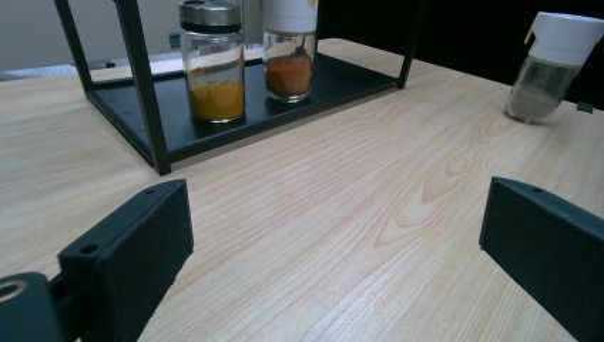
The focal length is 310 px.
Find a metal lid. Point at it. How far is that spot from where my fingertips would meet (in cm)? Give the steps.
Where the fingertips would meet: pixel (328, 192), depth ≈ 11.4 cm
Metal lid: pixel (208, 17), depth ≈ 30.2 cm
Ahead = object depth − fingertip depth = 30.2 − 11.4 = 18.8 cm
Right of the fingertips ≈ -10.1 cm
Down from the fingertips ≈ -15.9 cm
Total distance = √(ahead² + right² + down²) = √(18.8² + (-10.1)² + (-15.9)²) = 26.6 cm
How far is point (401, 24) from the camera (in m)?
0.974
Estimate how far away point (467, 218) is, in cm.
28.1
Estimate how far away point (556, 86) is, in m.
0.427
